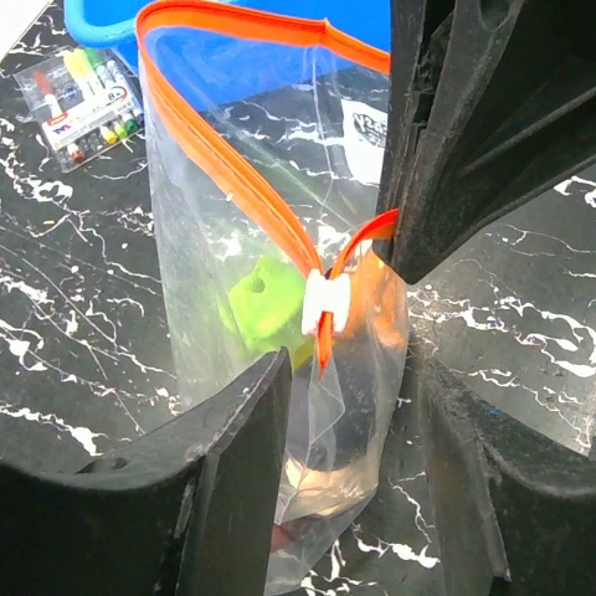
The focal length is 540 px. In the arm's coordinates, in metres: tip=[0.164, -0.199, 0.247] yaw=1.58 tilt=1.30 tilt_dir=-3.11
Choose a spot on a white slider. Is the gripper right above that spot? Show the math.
White slider: pixel (327, 298)
Spot straight below the gripper: (392, 473)
Error right in the image ≈ -0.007 m
Error up in the image ≈ 0.021 m
Image right, in the arm's axes = (cos(yaw), sin(yaw)) = (cos(1.58), sin(1.58)) = (-0.009, 1.000)
Image up, in the arm's axes = (-sin(yaw), cos(yaw)) = (-1.000, -0.009)
Move = error right * image right + error up * image up = -0.007 * (-0.009, 1.000) + 0.021 * (-1.000, -0.009) = (-0.021, -0.007) m
Target = tip + move = (0.164, -0.199) + (-0.021, -0.007) = (0.143, -0.206) m
Length of the move = sqrt((-0.021)^2 + (-0.007)^2) = 0.022 m
Lined up (within 0.02 m)? 0.022 >= 0.02, so no
